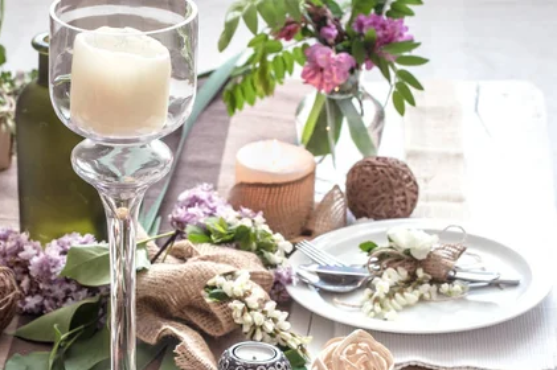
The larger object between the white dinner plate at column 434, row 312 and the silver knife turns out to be the white dinner plate.
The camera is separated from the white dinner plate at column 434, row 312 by 1.92 m.
